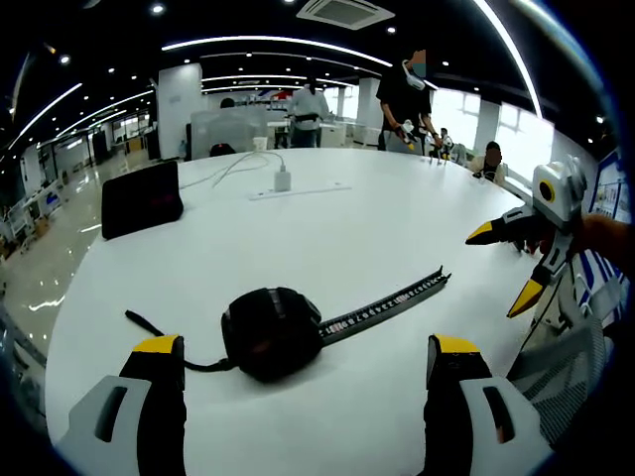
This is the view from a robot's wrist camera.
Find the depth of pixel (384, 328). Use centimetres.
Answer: ~23.2 cm
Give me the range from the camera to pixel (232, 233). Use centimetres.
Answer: ~37.7 cm
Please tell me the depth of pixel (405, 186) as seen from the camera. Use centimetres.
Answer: ~68.2 cm
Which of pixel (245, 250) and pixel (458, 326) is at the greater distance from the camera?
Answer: pixel (245, 250)
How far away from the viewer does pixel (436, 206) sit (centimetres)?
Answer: ~56.7 cm
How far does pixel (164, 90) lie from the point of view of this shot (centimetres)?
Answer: ~271.6 cm
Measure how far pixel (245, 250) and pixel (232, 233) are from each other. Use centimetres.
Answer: ~6.1 cm
